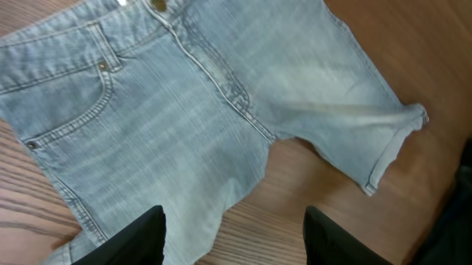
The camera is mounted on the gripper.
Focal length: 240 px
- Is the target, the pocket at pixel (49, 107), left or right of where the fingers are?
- left
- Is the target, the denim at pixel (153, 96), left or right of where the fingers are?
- left
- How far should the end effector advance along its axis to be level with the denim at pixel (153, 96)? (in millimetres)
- 210 mm
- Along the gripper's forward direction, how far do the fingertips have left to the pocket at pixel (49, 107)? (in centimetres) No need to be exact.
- 17 cm
